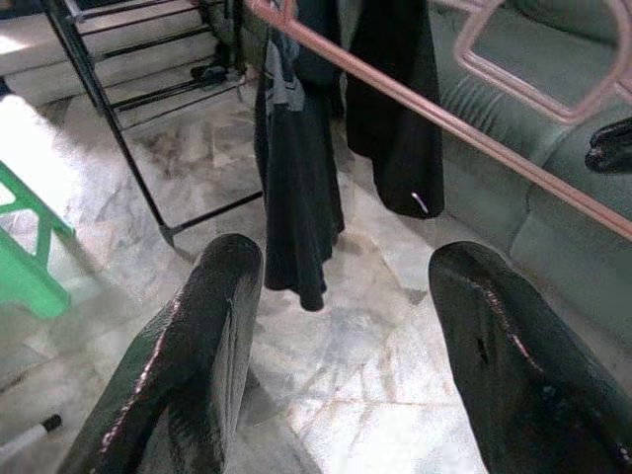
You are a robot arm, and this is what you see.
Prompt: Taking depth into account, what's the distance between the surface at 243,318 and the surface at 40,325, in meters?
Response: 1.089

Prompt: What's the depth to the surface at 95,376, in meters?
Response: 0.856

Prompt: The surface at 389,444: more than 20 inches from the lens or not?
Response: Yep

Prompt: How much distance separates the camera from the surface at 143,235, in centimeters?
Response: 112.6

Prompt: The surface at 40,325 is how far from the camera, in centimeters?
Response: 93.9

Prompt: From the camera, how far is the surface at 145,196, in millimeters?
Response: 1025

